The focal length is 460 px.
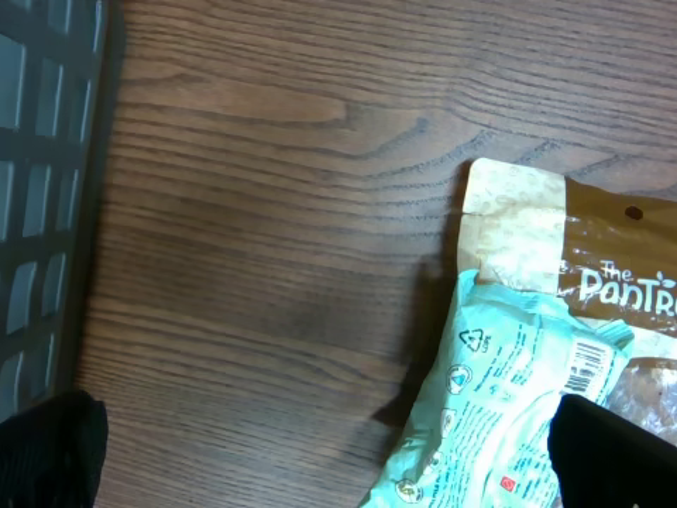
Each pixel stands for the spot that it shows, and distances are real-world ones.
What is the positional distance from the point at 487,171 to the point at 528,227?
1.24 inches

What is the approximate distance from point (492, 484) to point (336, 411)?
0.083m

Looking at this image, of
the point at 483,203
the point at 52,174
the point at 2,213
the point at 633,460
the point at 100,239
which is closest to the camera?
the point at 633,460

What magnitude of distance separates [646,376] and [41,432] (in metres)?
0.225

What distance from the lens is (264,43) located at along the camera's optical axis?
22.4 centimetres

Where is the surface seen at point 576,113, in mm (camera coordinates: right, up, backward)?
(113, 67, -223)

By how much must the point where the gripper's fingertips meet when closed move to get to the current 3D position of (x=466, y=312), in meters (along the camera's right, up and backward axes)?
(0.056, 0.011, -0.089)

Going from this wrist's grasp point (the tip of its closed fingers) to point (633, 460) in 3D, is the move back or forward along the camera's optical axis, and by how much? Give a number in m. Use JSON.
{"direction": "back", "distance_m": 0.024}

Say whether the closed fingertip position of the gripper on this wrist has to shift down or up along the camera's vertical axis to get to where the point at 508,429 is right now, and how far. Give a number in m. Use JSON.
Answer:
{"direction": "down", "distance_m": 0.040}

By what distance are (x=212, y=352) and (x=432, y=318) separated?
0.384 feet

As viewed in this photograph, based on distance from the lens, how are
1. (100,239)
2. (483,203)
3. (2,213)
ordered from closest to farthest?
(2,213)
(483,203)
(100,239)

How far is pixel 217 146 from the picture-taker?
0.230 m

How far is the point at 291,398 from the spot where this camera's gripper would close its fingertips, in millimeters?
156

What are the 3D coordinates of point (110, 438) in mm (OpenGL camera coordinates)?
(-128, -103, -249)

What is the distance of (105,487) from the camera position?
253mm

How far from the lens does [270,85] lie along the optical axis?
226 millimetres

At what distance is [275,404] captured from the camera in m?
0.244

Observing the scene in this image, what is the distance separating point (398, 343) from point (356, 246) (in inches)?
2.17

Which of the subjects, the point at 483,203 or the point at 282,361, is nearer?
the point at 483,203

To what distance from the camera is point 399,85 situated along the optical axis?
22.4 centimetres

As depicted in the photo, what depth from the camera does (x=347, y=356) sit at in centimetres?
24.0

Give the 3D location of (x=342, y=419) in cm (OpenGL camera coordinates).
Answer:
(0.2, -8.8, -24.4)

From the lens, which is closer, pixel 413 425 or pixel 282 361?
pixel 413 425

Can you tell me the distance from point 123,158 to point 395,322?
0.164 m

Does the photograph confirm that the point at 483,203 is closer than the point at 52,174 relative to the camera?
No

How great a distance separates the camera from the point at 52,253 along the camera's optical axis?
7.13 inches

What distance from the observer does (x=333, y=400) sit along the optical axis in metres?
0.243
